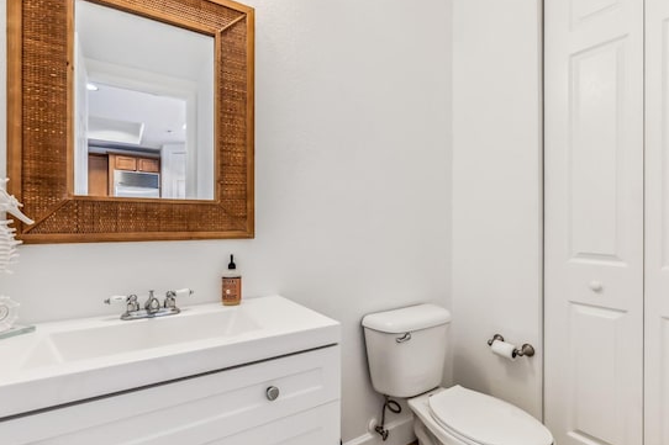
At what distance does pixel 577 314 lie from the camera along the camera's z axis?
5.10 feet

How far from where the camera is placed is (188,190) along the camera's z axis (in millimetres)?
1323

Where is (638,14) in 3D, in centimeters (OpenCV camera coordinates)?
(114, -78, 138)

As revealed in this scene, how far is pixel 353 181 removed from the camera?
1687 millimetres

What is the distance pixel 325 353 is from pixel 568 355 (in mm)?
1166

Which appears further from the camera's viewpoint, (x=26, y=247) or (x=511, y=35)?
(x=511, y=35)

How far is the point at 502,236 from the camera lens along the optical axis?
1.79 m

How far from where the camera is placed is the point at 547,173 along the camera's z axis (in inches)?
65.5

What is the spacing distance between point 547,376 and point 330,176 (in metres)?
1.32

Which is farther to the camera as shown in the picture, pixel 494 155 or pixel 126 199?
pixel 494 155

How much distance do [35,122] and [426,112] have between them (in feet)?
5.25

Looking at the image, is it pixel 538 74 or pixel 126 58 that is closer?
pixel 126 58

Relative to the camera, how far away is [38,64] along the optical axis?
110 centimetres

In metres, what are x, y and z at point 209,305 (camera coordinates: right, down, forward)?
(-0.44, 0.30, 1.34)

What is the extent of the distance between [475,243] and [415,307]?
0.48m

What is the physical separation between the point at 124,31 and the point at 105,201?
1.82 feet

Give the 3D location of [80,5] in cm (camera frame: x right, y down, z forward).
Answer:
(-76, -66, 116)

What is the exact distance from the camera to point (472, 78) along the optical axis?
195cm

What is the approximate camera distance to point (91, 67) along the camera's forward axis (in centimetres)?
119

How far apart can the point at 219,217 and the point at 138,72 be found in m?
0.55

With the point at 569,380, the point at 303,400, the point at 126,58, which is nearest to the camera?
the point at 303,400

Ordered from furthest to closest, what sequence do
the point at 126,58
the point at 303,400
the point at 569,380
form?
the point at 569,380, the point at 126,58, the point at 303,400

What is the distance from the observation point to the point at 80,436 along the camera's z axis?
76 cm
